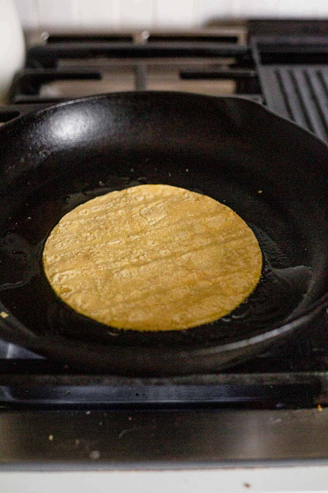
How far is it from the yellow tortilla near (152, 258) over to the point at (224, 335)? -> 8.4 cm
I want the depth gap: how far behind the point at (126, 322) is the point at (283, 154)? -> 11.3 cm
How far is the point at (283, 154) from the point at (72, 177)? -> 16.8 cm
